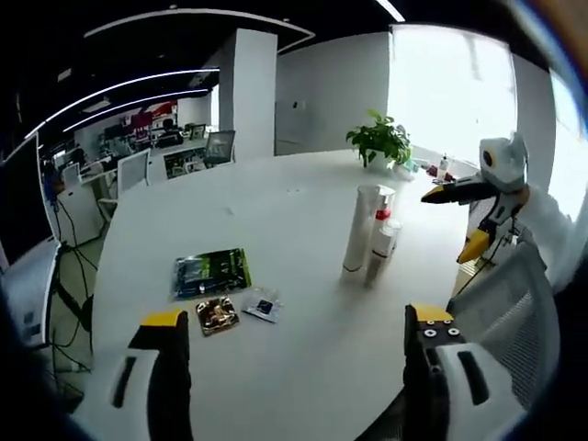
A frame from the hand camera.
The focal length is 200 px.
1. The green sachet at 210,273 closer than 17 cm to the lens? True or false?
false
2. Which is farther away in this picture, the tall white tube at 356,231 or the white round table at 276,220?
It's the white round table.
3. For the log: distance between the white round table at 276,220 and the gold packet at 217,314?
Approximately 31.4 cm.
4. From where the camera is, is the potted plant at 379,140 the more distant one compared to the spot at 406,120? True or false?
false
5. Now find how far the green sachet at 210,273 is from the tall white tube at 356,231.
Roughly 27.9 cm in a straight line.
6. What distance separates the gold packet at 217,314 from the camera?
The gold packet at 217,314 sits about 26.5 cm away.
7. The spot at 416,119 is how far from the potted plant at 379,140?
Approximately 168.2 cm.
